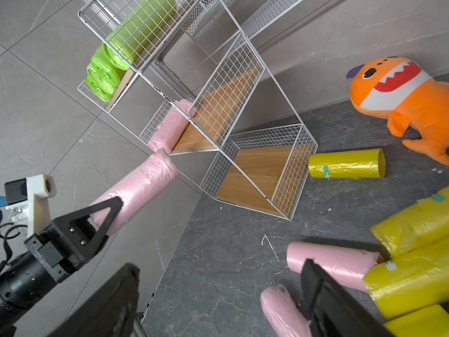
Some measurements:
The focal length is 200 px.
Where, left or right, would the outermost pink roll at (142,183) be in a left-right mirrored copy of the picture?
right
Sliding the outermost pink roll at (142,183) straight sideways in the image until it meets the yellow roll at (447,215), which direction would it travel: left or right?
right
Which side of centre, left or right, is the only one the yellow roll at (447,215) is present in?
right
